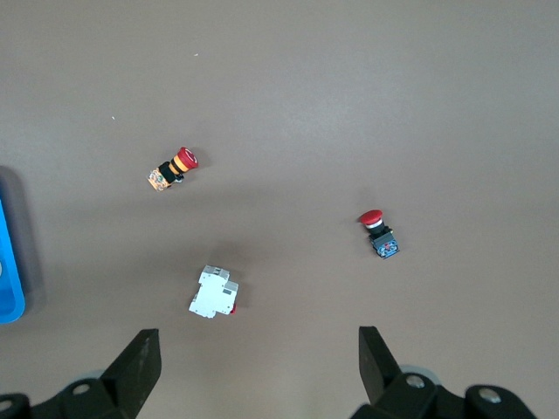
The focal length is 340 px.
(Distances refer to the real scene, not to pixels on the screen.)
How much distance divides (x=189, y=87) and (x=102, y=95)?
13.8cm

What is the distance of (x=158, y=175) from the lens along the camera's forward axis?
529 mm

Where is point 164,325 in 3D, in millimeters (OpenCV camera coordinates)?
(-211, 206, 607)

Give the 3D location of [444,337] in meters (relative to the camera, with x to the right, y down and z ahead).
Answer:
(0.303, 0.236, 0.624)

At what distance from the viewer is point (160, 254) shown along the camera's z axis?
0.583m

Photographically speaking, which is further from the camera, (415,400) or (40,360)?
(40,360)

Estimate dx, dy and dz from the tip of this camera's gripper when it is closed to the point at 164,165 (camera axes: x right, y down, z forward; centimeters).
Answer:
(-17.2, -13.1, 36.6)

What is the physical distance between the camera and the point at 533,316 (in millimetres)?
621

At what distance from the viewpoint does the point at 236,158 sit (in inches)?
21.92

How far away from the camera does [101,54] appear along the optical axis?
0.522 meters

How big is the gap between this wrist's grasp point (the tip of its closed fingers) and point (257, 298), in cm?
45.0

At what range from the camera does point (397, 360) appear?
631mm

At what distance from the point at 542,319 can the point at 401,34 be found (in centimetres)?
57.3

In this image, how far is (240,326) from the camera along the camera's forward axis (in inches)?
24.04

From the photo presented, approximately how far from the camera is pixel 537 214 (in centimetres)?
58.6

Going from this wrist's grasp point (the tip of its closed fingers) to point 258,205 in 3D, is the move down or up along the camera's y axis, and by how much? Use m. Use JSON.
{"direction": "up", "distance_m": 0.069}

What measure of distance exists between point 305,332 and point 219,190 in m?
0.299

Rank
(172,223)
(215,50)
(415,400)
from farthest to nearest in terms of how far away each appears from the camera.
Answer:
(172,223)
(215,50)
(415,400)

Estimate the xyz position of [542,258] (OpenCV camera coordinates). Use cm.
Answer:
(46.9, 8.6, 60.1)

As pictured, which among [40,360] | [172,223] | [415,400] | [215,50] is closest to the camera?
[415,400]

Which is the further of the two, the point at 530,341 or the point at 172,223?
the point at 530,341

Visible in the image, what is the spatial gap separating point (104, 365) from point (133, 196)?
323 millimetres

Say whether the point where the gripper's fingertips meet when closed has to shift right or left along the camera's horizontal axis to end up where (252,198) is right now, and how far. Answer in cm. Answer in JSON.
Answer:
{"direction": "left", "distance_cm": 3.7}

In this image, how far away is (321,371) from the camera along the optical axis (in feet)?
2.071

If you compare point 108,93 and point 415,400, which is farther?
point 108,93

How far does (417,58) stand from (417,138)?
0.125m

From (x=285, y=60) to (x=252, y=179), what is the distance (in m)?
0.195
